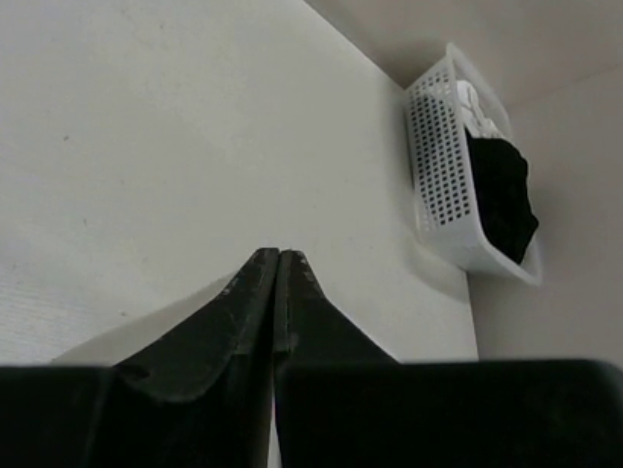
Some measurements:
[request] I want the depth gap: how far behind pixel (324,328) is pixel (151,146)? Roughly is fine.
[reply] Roughly 40 centimetres.
[request] Distance from camera: which is greater, pixel (119,222) or pixel (477,98)?
[reply] Pixel (477,98).
[request] please estimate depth for pixel (558,139)
Roughly is fine.
[reply] Roughly 101 centimetres.
[request] How far from the camera would you say pixel (70,202) is? Roughly is fine.
[reply] Roughly 42 centimetres.
[request] How long would a straight line from pixel (151,146) to pixel (324,328) be? Roughly is fine.
[reply] Roughly 44 centimetres.
[request] How far is it from pixel (558,139) over to pixel (477,98)? Roughly is fine.
[reply] Roughly 16 centimetres.
